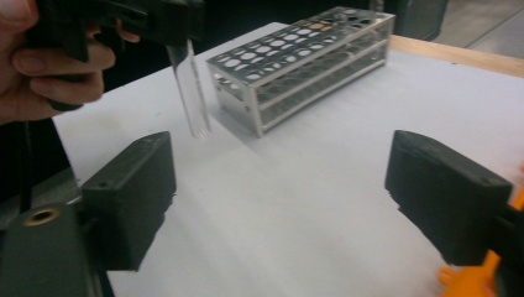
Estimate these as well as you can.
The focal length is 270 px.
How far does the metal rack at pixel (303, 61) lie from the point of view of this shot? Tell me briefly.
Around 308 mm.
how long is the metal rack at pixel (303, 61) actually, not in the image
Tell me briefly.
Probably 258 mm.
